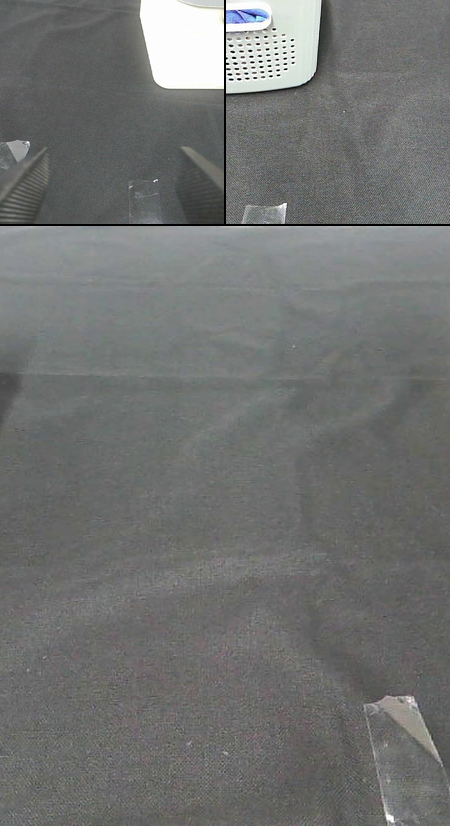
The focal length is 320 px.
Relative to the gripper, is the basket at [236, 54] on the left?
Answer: Yes
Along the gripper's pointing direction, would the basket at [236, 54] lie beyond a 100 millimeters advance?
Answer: Yes
